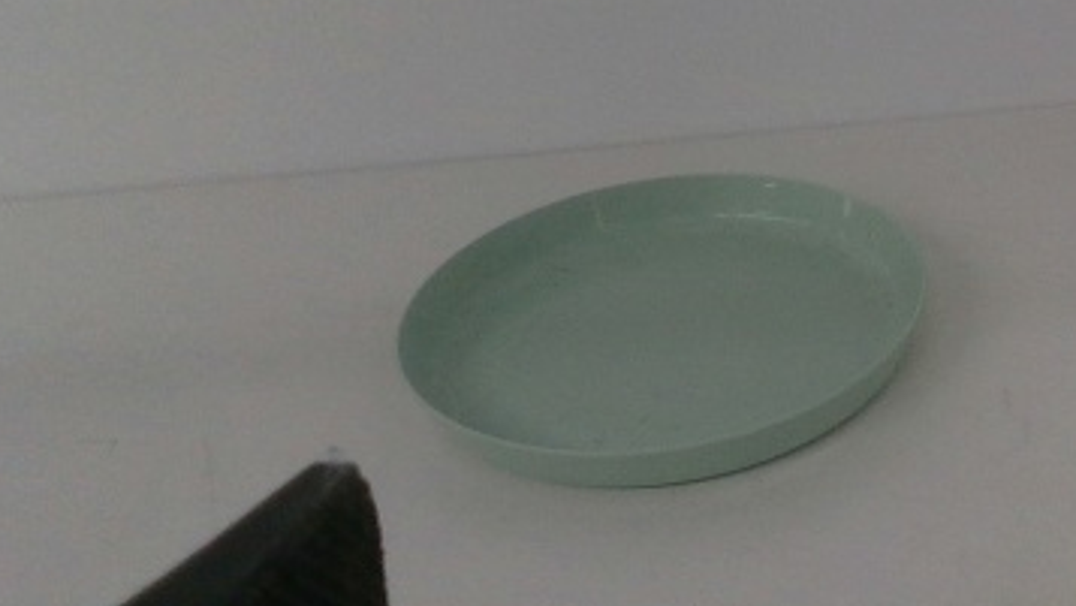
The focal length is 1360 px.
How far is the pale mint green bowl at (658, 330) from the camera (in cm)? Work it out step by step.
True span ≈ 17.9 cm
Opposite edges: (405, 368), (921, 294)
Apparent span = sqrt((921 - 405)^2 + (368 - 294)^2) = 521 px
Depth = focal length * true span / apparent span = 1360 * 17.9 / 521 = 46.7 cm
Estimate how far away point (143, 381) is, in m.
0.50
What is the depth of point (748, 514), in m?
0.39
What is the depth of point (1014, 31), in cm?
61.4
